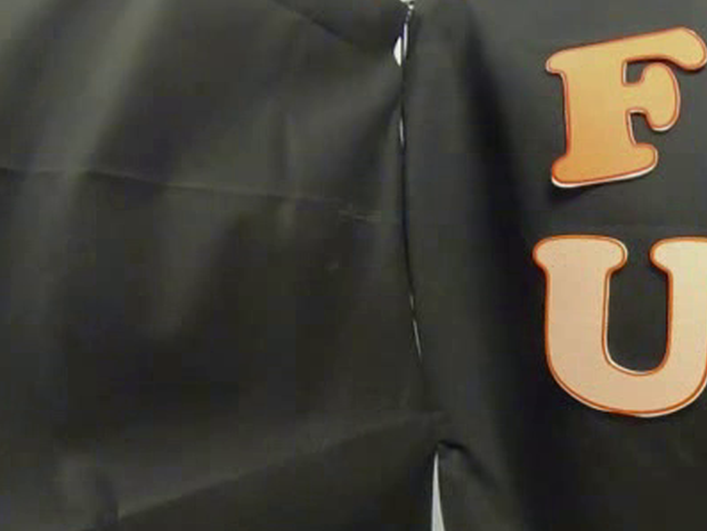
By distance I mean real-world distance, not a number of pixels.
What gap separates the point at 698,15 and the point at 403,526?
111.9 centimetres

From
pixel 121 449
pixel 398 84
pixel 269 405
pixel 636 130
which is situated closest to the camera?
pixel 121 449

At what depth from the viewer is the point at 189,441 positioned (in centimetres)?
63.1

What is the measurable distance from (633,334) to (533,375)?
211 millimetres

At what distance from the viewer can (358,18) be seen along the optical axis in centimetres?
102.4

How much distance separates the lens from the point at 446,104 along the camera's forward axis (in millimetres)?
1066

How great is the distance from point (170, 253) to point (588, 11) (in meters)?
0.825

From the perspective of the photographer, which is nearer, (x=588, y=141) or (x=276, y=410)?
(x=276, y=410)

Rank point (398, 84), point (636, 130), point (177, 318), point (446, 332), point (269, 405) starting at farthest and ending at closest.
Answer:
point (398, 84) → point (446, 332) → point (636, 130) → point (269, 405) → point (177, 318)

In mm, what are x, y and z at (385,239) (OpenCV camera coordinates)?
(54, -50, 1006)

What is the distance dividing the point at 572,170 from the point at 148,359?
696 millimetres

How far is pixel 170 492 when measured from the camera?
23.08 inches

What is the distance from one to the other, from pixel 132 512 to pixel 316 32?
833 millimetres

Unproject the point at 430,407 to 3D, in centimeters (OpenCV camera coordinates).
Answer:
(13.6, 29.2, 100.6)

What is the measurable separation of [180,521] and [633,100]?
36.46 inches

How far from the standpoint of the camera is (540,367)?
0.911 metres

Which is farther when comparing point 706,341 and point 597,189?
point 597,189

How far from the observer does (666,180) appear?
2.507 ft

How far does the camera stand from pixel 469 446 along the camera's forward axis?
97.2 centimetres

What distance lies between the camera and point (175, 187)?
27.26 inches

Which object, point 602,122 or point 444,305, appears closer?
point 602,122

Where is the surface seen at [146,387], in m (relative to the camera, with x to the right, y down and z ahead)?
(-0.243, 0.132, 0.609)

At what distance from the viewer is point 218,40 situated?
29.77 inches
